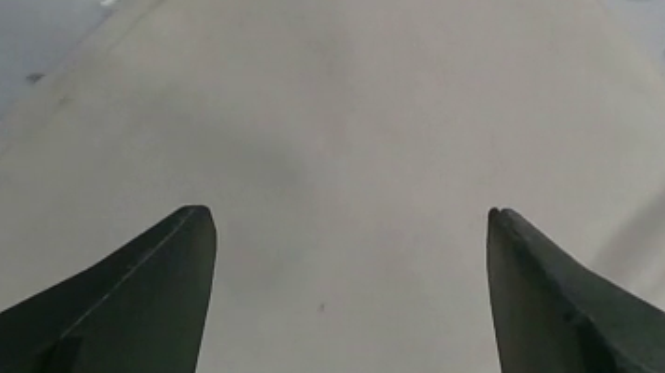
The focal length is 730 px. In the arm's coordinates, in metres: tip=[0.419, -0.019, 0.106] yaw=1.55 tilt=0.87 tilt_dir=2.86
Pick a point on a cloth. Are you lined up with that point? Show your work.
Cloth: at (373, 62)
Going straight down, the gripper lands at: (274, 176)
Gap right in the picture ≈ 0.033 m
Gap up in the picture ≈ 0.038 m
Picture right, in the arm's axes = (cos(yaw), sin(yaw)) = (cos(1.55), sin(1.55)) = (0.021, 1.000)
Picture up, in the arm's axes = (-sin(yaw), cos(yaw)) = (-1.000, 0.021)
Move = gap right × picture right + gap up × picture up = 0.033 × (0.021, 1.000) + 0.038 × (-1.000, 0.021) = (-0.037, 0.034) m
Goal = tip + move = (0.419, -0.019) + (-0.037, 0.034) = (0.382, 0.015) m
Distance to move = √((-0.037)² + 0.034²) = 0.050 m
Lined up (within 0.02 m)? 0.050 ≥ 0.02, so no
